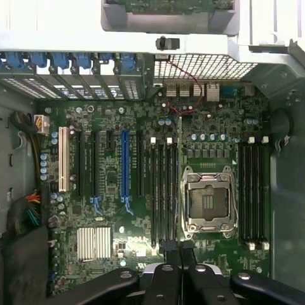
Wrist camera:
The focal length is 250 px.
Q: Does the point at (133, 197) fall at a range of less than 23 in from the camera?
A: yep
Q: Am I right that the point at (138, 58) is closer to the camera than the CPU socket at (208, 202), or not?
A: yep
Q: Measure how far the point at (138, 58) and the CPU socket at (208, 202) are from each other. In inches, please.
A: 8.4
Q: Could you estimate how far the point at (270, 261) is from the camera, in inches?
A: 13.7
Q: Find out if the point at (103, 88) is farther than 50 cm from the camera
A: nope
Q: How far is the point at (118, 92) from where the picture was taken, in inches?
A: 12.3
